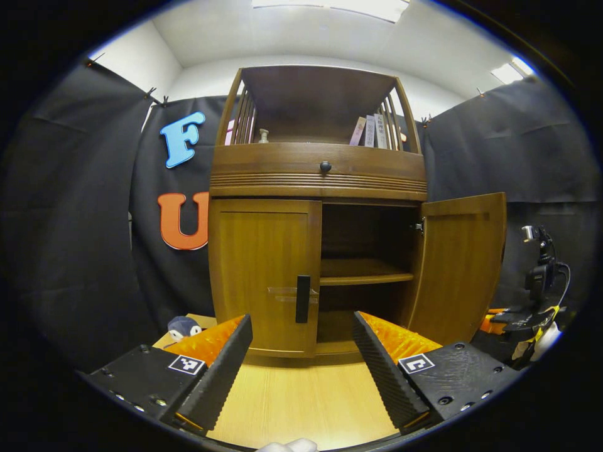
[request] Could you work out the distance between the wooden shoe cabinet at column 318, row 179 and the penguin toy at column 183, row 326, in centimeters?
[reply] 57.2 centimeters
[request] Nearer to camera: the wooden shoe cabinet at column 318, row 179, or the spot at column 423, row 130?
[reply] The wooden shoe cabinet at column 318, row 179
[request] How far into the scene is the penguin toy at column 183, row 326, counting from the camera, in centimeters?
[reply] 41.9 centimeters
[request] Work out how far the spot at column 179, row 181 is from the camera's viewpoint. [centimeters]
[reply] 83.9 centimeters
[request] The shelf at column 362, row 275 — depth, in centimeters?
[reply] 50.8 centimeters
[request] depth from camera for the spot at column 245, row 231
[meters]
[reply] 0.461 meters
